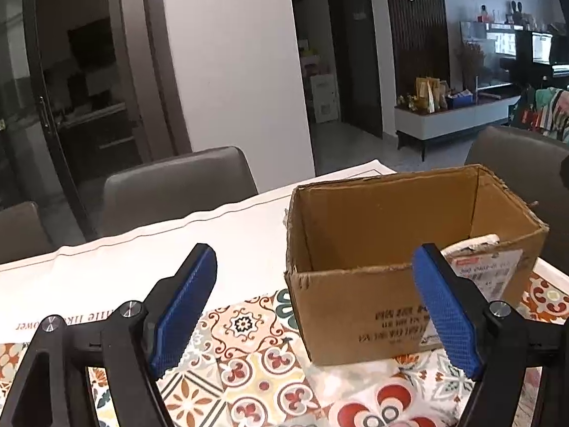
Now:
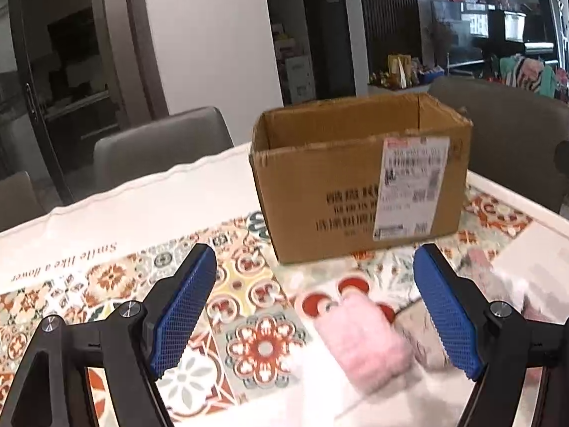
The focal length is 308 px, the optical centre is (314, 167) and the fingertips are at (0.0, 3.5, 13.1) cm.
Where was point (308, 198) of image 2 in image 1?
[355, 315]
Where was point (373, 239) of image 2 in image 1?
[419, 345]
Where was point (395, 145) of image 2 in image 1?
[464, 262]
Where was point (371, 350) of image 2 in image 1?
out of view
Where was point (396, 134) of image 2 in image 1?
[467, 252]
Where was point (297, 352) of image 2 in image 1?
out of view
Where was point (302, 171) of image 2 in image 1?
[350, 292]
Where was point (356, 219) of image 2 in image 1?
[405, 331]
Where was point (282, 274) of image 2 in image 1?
[315, 377]
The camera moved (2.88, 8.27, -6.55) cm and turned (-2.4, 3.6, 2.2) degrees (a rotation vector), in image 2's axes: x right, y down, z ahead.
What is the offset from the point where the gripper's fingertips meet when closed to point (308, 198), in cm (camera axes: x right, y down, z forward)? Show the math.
Same point in image 1: (355, 315)
Lens distortion: too large to triangulate
Estimated depth ≈ 30.7 cm
Right of the camera = (x − centre x) × depth / focal length = (308 − 314) × 30.7 / 308 = -0.6 cm
Down from the camera = (y − centre y) × depth / focal length = (198 − 167) × 30.7 / 308 = 3.1 cm
Offset = (right, down, depth) − fingertips = (-0.6, 3.1, 30.7) − (0.0, 3.5, 13.1) = (-0.6, -0.4, 17.6) cm
Would closing now pinch that exact spot? no
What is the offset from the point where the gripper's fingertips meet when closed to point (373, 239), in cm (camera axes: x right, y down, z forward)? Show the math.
Same point in image 1: (419, 345)
Lens distortion: too large to triangulate
Estimated depth ≈ 34.2 cm
Right of the camera ≈ 6.7 cm
Down from the camera ≈ 8.3 cm
Offset = (right, down, depth) − fingertips = (6.7, 8.3, 34.2) − (0.0, 3.5, 13.1) = (6.7, 4.8, 21.1) cm
Would closing now pinch that exact spot? no
